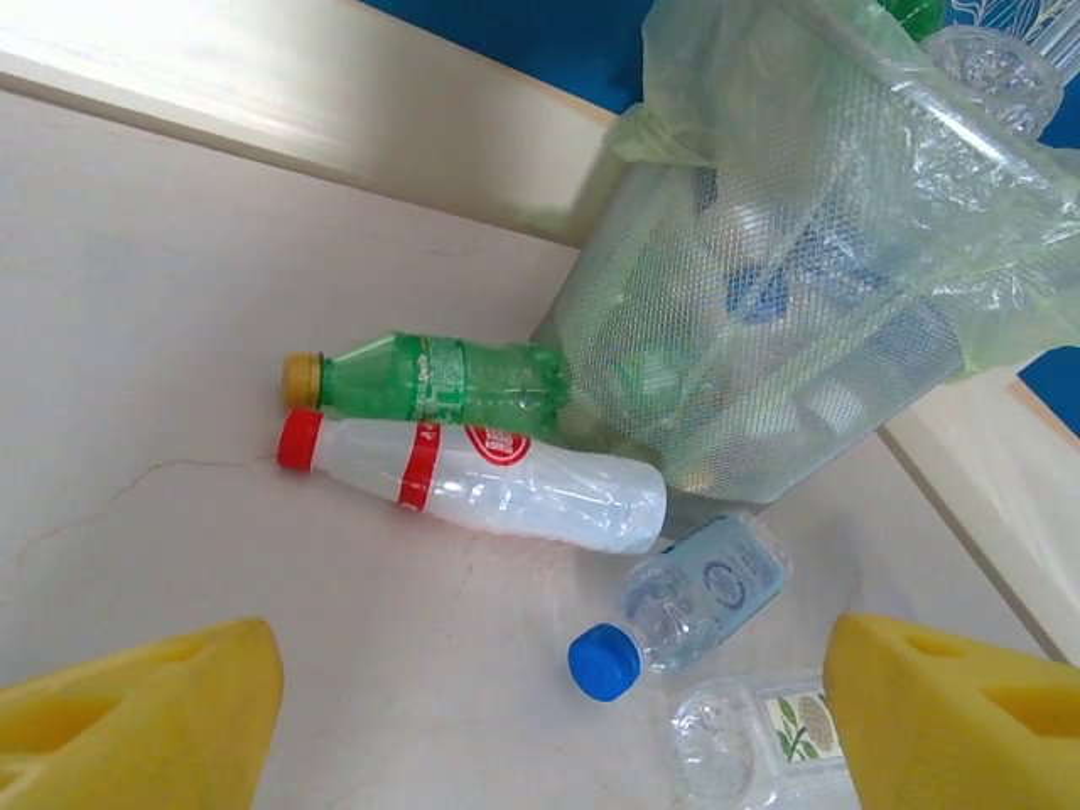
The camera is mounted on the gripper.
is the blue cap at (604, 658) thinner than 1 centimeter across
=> No
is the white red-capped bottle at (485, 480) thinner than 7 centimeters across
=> Yes
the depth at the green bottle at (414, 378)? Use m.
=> 0.351 meters
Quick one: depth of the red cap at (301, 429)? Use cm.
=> 32.0 centimeters
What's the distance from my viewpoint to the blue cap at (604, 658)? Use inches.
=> 11.8 inches
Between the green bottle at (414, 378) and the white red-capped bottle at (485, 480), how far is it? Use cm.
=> 6.7 centimeters
